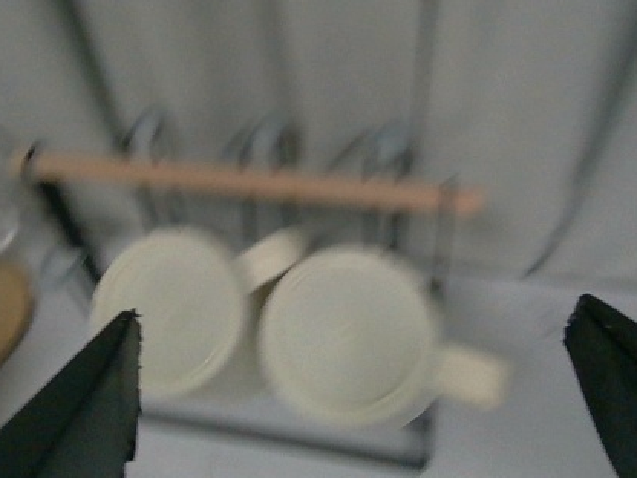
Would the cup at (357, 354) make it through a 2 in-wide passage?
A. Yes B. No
B. No
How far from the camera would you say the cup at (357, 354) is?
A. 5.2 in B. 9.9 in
B. 9.9 in
